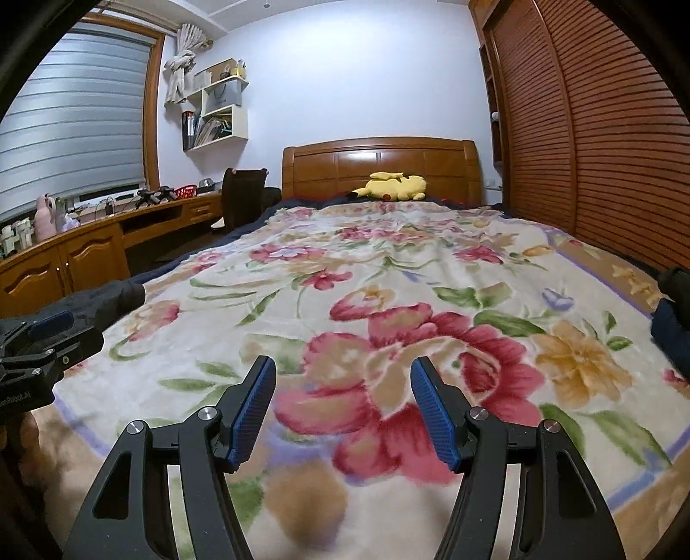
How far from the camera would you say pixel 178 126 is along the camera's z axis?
1.718 meters

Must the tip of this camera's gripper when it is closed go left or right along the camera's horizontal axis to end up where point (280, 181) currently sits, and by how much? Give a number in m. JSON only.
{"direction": "left", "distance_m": 0.467}

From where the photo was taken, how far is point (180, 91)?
59.95 inches

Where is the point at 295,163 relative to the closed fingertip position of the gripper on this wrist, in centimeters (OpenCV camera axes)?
(-34.9, -92.6, 158.9)

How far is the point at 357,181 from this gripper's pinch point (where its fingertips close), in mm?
1726

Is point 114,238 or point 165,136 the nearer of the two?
point 114,238

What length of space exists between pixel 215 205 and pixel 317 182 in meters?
0.803

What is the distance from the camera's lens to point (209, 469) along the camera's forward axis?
52 millimetres

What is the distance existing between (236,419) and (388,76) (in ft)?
6.767

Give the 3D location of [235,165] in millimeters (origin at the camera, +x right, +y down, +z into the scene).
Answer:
(-848, -977, 1816)

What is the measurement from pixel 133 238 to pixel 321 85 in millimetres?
1567

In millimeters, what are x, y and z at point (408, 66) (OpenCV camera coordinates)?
(433, -1568, 1368)

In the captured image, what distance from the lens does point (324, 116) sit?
1.599 meters

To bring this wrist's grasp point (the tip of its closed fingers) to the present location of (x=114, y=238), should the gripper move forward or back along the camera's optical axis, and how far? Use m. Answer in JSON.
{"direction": "forward", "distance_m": 0.861}

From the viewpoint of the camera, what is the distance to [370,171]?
65.01 inches

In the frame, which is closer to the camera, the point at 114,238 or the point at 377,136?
the point at 114,238

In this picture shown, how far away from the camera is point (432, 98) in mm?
1440

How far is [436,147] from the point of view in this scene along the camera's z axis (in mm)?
1553

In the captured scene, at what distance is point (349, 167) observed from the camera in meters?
1.669

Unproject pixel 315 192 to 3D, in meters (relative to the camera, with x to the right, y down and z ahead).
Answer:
(-0.208, -0.669, 1.739)

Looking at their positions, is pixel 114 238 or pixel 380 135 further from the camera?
pixel 380 135

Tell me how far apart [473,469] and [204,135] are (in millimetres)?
2445

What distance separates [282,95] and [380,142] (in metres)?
0.827

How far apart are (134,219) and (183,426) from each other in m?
1.639

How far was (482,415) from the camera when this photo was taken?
7.2 cm
